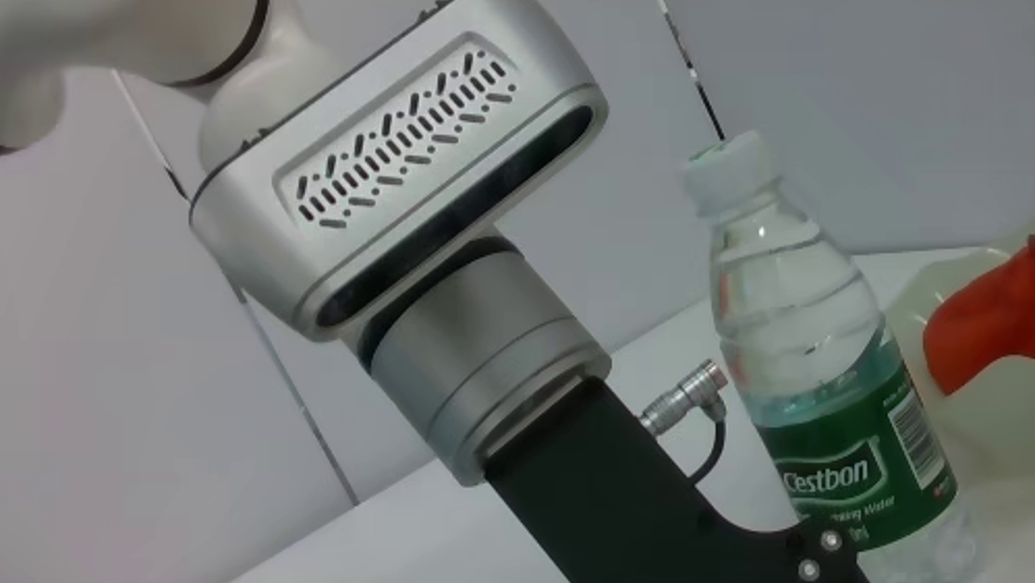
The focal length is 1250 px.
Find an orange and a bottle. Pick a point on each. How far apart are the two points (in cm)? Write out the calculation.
Orange: pixel (1027, 326), depth ~ 53.8 cm
Bottle: pixel (828, 411), depth ~ 43.7 cm
Gap across the image ~ 10.2 cm
Depth gap = 53.8 - 43.7 = 10.1 cm
Straight-line distance = sqrt(gap across the image**2 + depth gap**2) = sqrt(10.2**2 + 10.1**2) = 14.4 cm
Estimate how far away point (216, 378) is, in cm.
92.3
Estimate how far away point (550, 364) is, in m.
0.33
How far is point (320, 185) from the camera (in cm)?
29.6
